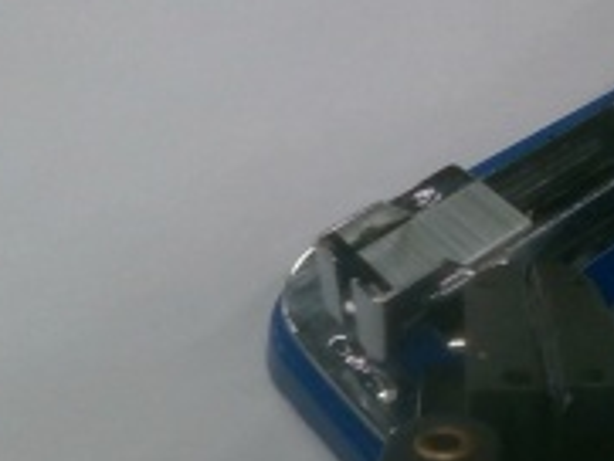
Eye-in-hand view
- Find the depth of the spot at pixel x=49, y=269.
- It's about 16.0 centimetres away.
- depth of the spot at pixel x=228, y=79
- Somewhere near 19.5 centimetres.
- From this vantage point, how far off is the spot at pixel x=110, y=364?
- Looks like 14.2 centimetres.
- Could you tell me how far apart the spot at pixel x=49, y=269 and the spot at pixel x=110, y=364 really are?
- roughly 2.9 centimetres
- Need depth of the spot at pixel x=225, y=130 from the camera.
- Its depth is about 18.2 centimetres.
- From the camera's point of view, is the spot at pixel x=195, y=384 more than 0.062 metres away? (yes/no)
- yes
